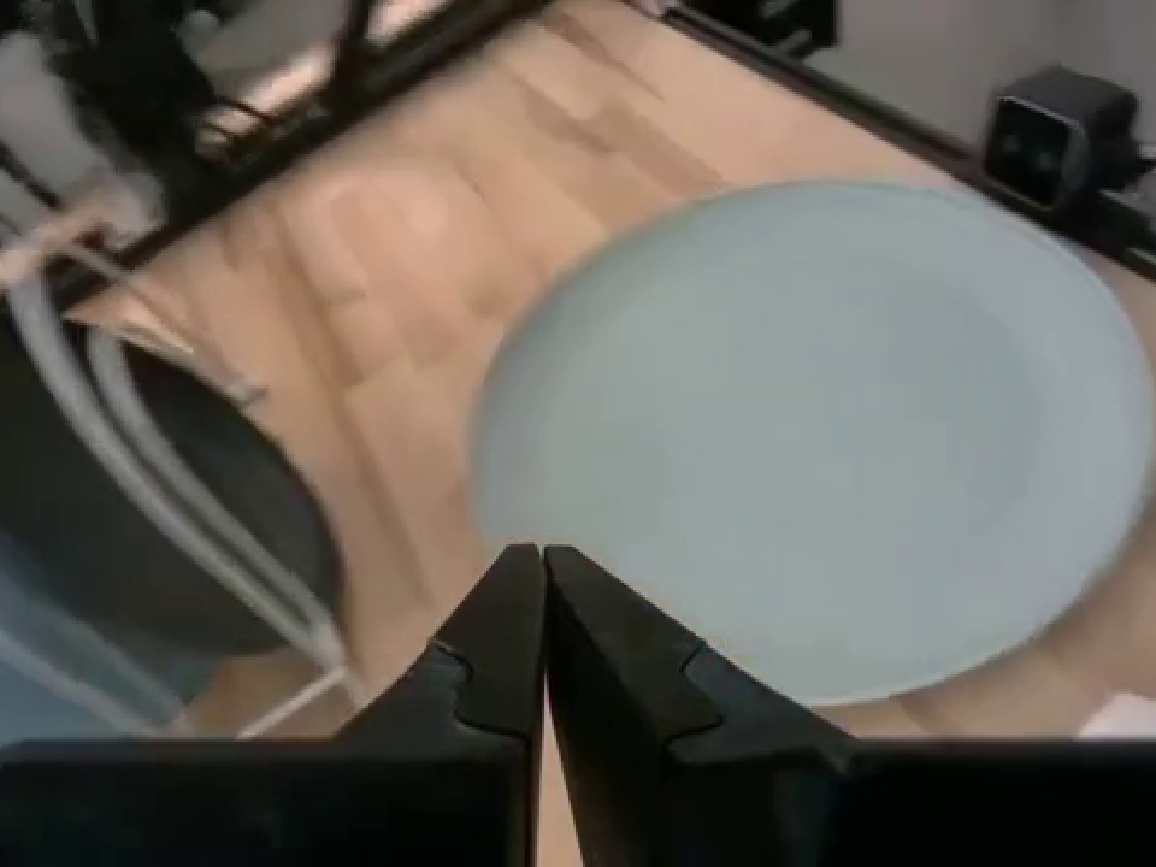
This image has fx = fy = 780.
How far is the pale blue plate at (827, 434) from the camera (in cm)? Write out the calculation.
Actual size ≈ 26.6 cm
Opposite edges: (562, 281), (1108, 562)
Size in pixels = √((1108 - 562)² + (562 - 281)²) = 614 px
Distance from the camera = focal length × actual size / size in pixels = 780 × 26.6 / 614 = 33.8 cm
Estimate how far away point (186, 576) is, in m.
0.291
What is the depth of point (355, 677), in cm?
34.7
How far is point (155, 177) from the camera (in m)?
0.631
